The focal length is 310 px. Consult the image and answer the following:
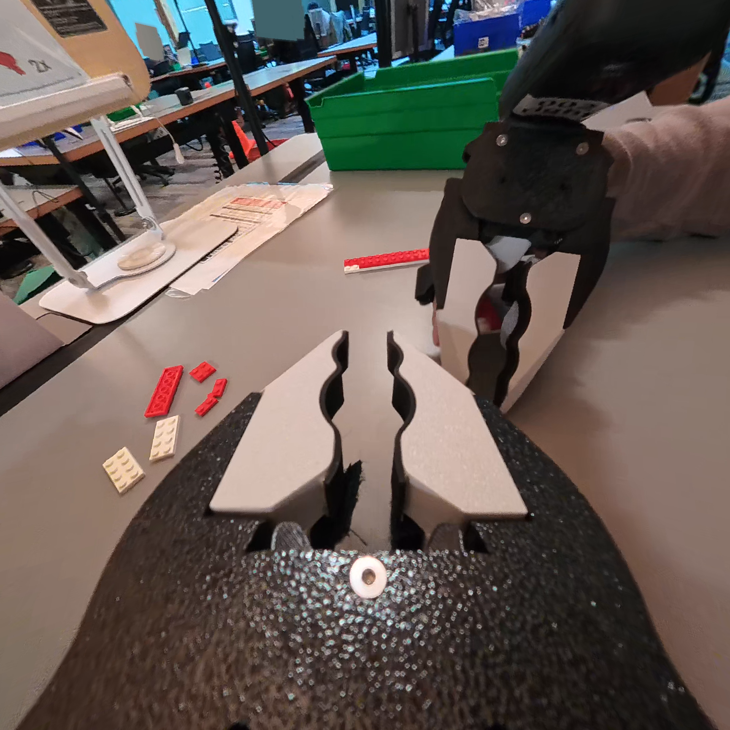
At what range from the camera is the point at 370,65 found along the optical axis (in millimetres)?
4044

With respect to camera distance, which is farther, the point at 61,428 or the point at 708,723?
the point at 61,428

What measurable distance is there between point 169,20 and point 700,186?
779.9 cm

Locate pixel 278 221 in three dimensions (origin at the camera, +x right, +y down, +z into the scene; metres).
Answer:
(-0.124, -0.206, 0.441)

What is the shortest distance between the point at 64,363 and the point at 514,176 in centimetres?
40.7

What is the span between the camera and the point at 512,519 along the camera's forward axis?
0.063m

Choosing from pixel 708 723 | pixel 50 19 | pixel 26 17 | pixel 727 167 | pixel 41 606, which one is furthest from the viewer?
pixel 50 19

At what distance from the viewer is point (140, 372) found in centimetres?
27.3

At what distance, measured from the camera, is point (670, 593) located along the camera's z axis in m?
0.131

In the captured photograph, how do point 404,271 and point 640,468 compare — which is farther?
point 404,271

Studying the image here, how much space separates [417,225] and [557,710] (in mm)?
402

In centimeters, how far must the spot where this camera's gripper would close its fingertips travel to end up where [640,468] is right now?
16.4

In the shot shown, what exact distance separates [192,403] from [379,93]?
473 millimetres

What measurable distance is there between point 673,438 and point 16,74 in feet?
1.874

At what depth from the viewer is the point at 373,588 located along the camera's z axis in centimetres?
5.2

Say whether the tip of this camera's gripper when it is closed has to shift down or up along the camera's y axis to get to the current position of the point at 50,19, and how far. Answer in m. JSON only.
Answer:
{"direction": "up", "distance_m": 0.325}

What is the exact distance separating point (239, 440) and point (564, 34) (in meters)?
0.154

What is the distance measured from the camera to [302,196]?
1.592ft

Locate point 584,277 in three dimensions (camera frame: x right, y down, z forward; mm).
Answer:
(120, -48, 167)

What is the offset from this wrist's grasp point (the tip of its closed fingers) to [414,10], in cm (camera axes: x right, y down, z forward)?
(23.0, -162.7, 126.8)

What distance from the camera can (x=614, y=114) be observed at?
0.528 metres

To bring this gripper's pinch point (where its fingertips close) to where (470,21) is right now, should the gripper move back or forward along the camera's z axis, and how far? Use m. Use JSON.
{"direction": "forward", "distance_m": 1.213}

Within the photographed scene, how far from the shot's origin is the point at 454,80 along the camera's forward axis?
0.540 m

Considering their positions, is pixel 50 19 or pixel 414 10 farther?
pixel 414 10

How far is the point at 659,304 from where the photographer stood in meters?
0.236

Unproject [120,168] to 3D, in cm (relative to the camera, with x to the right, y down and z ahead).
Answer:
(-31.5, -25.3, 39.4)

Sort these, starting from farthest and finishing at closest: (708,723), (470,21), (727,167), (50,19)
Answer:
(470,21) → (50,19) → (727,167) → (708,723)
